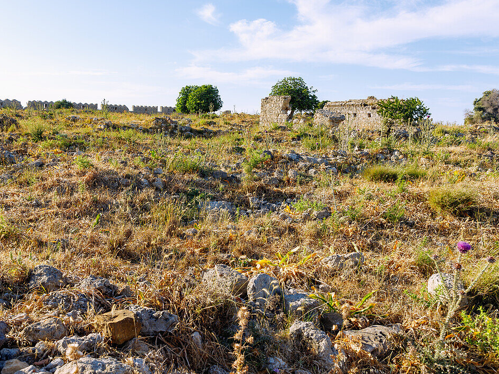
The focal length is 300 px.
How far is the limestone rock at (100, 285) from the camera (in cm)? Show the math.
Edges: (76, 284), (118, 294)
Physical span: about 34.8 cm
Span in the image = sqrt((118 - 76)^2 + (294 - 284)^2) = 43 px
Distance = focal length * physical span / span in the image = 300 * 34.8 / 43 = 242.8 cm
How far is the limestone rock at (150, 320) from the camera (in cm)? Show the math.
Edges: (128, 309), (178, 318)
Physical span: about 34.8 cm
Span in the image = sqrt((178 - 128)^2 + (318 - 309)^2) = 51 px
Distance = focal length * physical span / span in the image = 300 * 34.8 / 51 = 204.7 cm
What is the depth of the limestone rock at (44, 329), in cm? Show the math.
Edges: (23, 332), (66, 328)
Physical span: about 26.8 cm
Span in the image = sqrt((66 - 23)^2 + (332 - 328)^2) = 43 px
Distance = focal length * physical span / span in the image = 300 * 26.8 / 43 = 187.0 cm
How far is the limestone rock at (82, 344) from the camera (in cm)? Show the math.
Edges: (56, 346), (103, 340)
Physical span: about 28.3 cm
Span in the image = sqrt((103 - 56)^2 + (346 - 340)^2) = 47 px
Distance = focal length * physical span / span in the image = 300 * 28.3 / 47 = 180.6 cm
